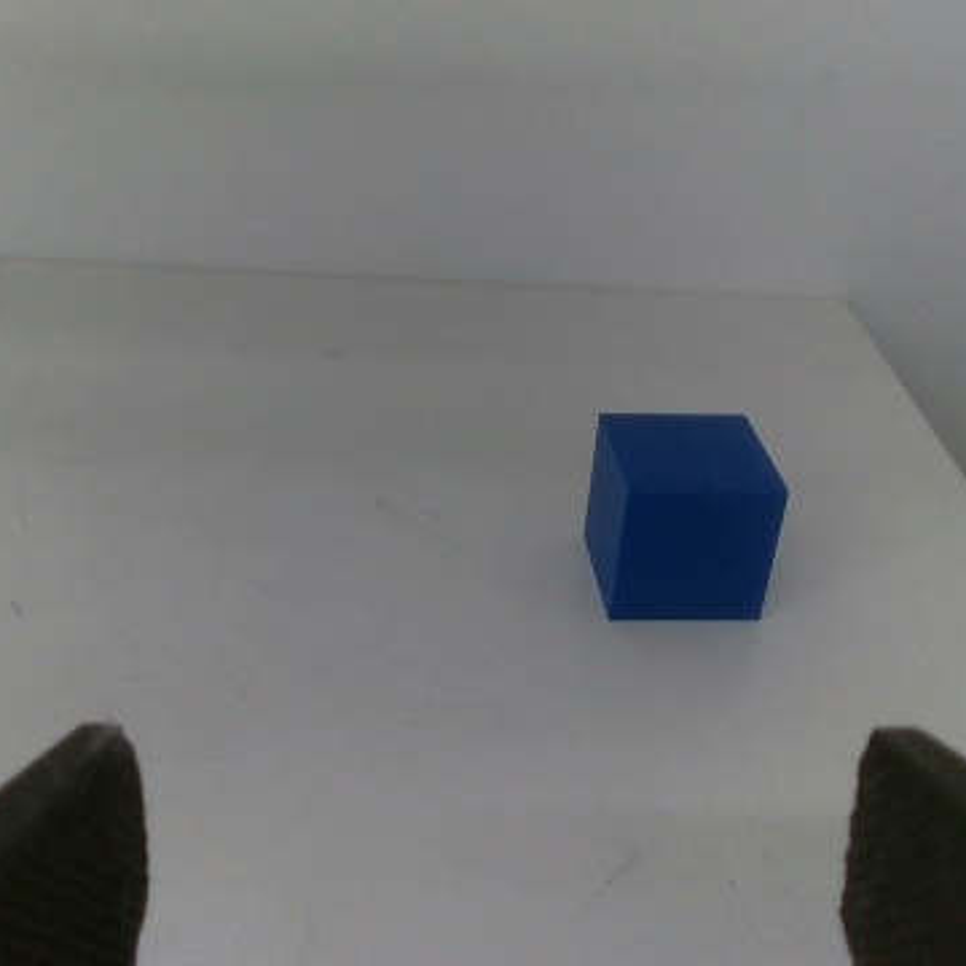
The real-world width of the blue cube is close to 6.5 centimeters.
